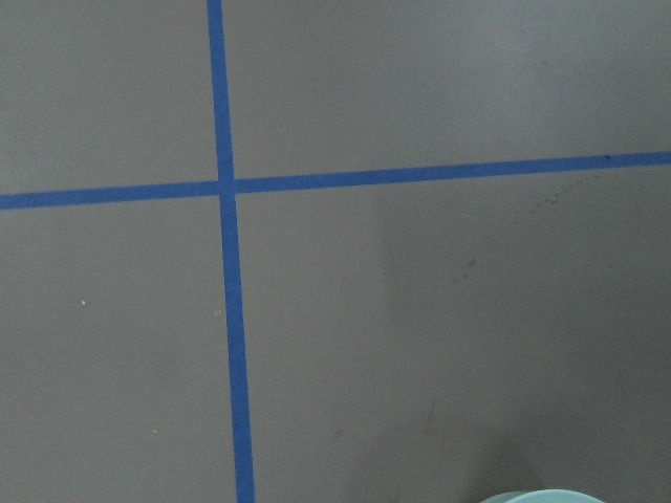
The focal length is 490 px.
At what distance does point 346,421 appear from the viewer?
0.29m

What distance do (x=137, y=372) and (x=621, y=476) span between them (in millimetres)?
303

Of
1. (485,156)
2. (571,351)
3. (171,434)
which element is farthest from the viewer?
(485,156)

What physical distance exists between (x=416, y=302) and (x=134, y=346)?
175 mm

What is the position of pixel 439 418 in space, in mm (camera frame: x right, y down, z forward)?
(64, 101, 299)

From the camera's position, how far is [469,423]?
300 mm

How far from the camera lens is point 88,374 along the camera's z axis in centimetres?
28.3

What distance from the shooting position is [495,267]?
1.059 feet

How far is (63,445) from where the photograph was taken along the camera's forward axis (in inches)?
10.79

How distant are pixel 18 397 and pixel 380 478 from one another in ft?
0.70

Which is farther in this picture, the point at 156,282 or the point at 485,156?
the point at 485,156

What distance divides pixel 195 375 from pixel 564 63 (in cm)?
34.0

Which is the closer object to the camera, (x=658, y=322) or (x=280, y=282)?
(x=280, y=282)

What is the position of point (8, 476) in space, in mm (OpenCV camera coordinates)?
(-181, 124, 268)

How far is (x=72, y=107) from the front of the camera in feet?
1.03

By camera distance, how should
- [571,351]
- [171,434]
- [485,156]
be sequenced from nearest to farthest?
[171,434]
[571,351]
[485,156]

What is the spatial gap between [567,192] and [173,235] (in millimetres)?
268

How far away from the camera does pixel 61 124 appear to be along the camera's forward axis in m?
0.31

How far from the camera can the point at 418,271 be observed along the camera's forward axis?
31.7 cm

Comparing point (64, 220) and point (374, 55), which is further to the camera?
point (374, 55)

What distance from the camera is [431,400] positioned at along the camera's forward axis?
0.30 m

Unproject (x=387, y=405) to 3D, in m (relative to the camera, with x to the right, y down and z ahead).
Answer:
(0.032, 0.093, 0.297)

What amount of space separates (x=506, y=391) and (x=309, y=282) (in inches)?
5.59
